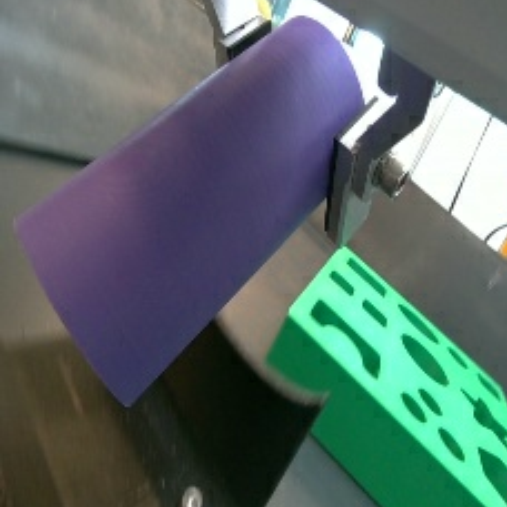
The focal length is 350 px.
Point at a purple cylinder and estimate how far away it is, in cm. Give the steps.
Location: (145, 245)
Opposite edges: (62, 319), (361, 98)
Size in the image = sqrt((361 - 62)**2 + (319 - 98)**2) = 372 px
Physical size ~ 10.5 cm
Depth = focal length * physical size / size in the image = 350 * 10.5 / 372 = 9.9 cm
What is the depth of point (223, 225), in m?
0.10
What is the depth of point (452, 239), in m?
0.52
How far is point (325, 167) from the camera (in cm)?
12.0
